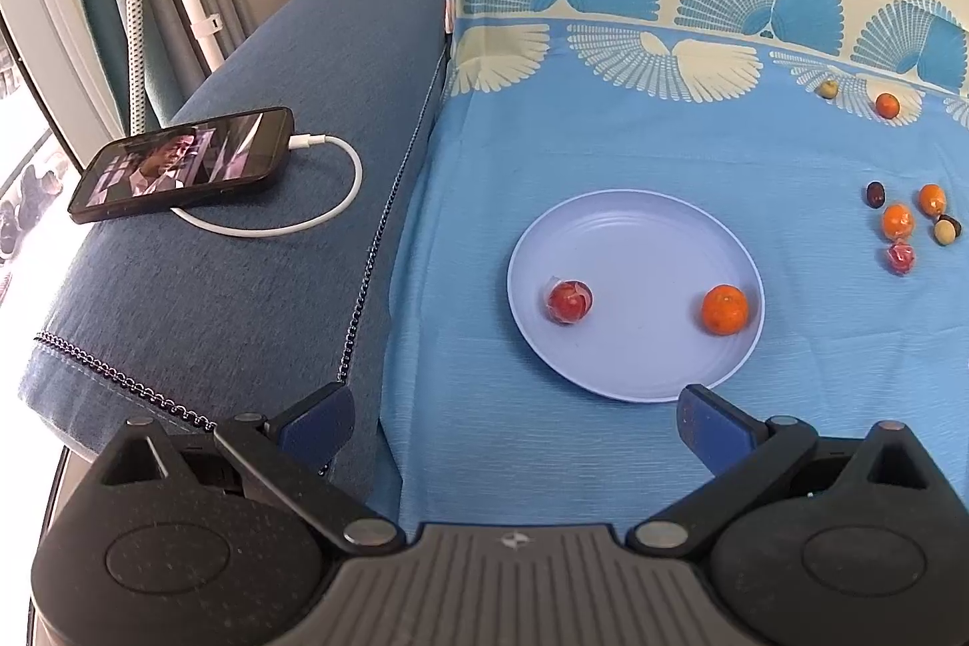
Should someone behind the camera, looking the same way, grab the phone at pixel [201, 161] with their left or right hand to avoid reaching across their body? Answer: Left.
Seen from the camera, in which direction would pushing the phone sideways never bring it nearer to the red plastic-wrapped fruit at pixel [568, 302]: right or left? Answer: Left.
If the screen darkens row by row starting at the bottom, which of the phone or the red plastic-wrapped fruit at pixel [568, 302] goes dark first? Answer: The red plastic-wrapped fruit.
